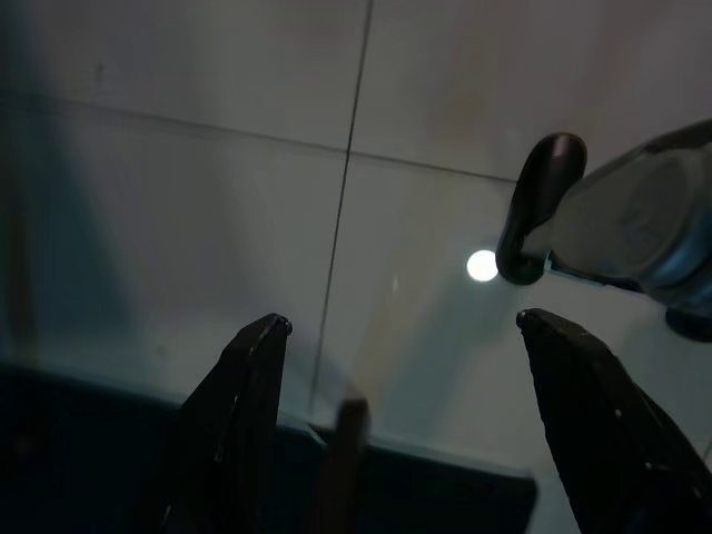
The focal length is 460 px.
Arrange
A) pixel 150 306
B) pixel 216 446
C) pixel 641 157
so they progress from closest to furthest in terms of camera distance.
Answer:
pixel 216 446
pixel 641 157
pixel 150 306

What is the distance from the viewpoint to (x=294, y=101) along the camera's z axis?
0.600 m

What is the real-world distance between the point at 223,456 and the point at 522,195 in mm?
553

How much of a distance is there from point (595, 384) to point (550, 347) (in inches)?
0.71

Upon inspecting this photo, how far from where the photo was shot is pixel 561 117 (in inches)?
22.11

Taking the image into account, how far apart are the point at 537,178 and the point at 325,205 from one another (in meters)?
0.276

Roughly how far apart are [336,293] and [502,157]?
29.4cm

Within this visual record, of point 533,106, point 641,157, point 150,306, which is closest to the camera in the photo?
point 641,157

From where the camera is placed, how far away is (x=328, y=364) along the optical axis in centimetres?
69.9

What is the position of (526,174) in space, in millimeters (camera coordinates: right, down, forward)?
(205, -112, 556)

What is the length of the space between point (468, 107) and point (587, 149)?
0.511 feet

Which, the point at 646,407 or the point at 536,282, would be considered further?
the point at 536,282

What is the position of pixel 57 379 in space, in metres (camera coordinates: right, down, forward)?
(-0.585, 0.222, 0.869)

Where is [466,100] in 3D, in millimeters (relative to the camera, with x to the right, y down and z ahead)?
(135, -208, 572)

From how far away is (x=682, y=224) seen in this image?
21.4 centimetres

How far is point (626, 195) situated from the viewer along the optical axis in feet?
0.855

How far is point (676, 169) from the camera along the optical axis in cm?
22.7

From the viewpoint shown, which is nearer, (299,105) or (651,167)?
(651,167)

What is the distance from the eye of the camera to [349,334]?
0.678 m

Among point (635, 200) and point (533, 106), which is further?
point (533, 106)

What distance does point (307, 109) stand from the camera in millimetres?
599

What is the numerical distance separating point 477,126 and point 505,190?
90mm

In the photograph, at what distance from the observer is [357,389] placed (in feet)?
2.300
